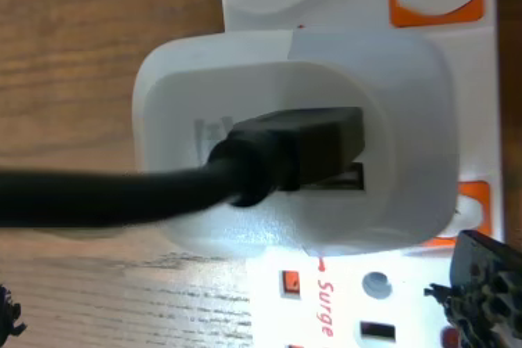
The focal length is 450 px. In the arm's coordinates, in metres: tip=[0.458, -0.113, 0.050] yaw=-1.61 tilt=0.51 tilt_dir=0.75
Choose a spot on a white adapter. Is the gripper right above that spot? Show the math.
White adapter: at (215, 79)
Where the gripper would land: (275, 211)
Gap right in the picture ≈ 0.002 m
Gap up in the picture ≈ 0.043 m
Picture right, in the arm's axes = (cos(yaw), sin(yaw)) = (cos(-1.61), sin(-1.61)) = (-0.039, -0.999)
Picture up, in the arm's axes = (-sin(yaw), cos(yaw)) = (0.999, -0.039)
Move = gap right × picture right + gap up × picture up = 0.002 × (-0.039, -0.999) + 0.043 × (0.999, -0.039) = (0.043, -0.004) m
New position = tip + move = (0.458, -0.113) + (0.043, -0.004) = (0.501, -0.117) m
Length of the move = √(0.043² + (-0.004)²) = 0.043 m
Lined up (within 0.02 m)? 0.043 ≥ 0.02, so no
